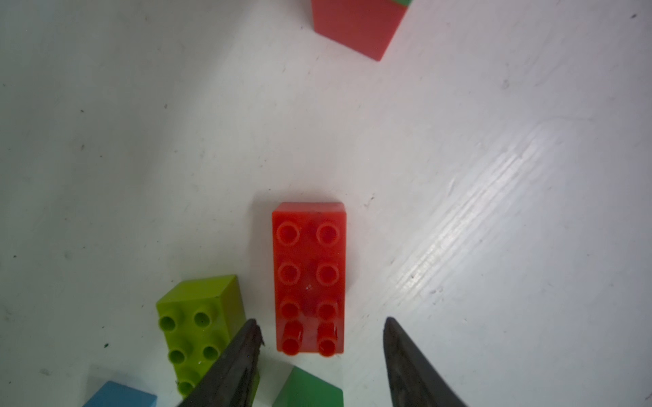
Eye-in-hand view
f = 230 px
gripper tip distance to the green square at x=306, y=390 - 5.3 cm
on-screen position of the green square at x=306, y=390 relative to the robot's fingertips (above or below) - below
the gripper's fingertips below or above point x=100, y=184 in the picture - below
